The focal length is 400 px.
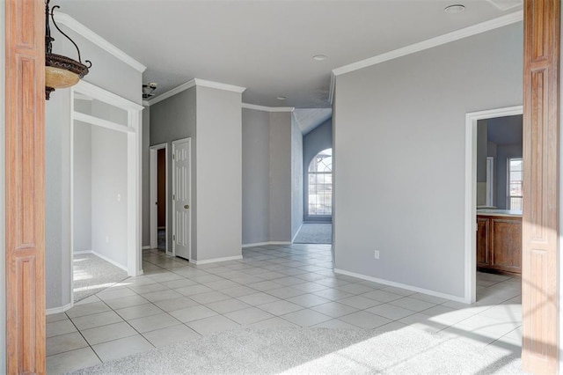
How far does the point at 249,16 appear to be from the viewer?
12.7 feet

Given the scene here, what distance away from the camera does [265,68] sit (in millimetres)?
5602

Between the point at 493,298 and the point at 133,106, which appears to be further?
the point at 133,106

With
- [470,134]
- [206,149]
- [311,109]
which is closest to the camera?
[470,134]

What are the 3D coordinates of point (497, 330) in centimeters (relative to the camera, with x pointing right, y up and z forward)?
(186, -123, 341)

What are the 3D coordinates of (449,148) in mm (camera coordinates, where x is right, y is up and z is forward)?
(1848, 430, 4344)

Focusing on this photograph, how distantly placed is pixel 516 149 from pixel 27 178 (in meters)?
11.5

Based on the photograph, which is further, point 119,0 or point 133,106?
point 133,106

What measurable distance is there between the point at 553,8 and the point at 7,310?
3.70 m

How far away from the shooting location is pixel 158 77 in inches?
240

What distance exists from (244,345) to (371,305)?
63.1 inches

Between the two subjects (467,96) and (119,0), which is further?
(467,96)

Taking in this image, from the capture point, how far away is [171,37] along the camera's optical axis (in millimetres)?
4438

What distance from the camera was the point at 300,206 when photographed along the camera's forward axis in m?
12.5

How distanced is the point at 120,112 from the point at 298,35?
2577mm

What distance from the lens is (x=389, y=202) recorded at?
16.3 ft

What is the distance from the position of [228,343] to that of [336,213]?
2.93 m

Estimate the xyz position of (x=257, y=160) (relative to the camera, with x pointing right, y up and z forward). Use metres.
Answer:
(-0.51, 0.57, 8.42)

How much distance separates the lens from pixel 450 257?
4.33m

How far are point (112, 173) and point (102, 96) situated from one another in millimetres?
1946

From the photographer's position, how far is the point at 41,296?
2.28 metres

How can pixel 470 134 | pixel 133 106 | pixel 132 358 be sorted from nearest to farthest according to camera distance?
pixel 132 358 → pixel 470 134 → pixel 133 106

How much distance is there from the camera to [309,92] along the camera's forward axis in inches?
280
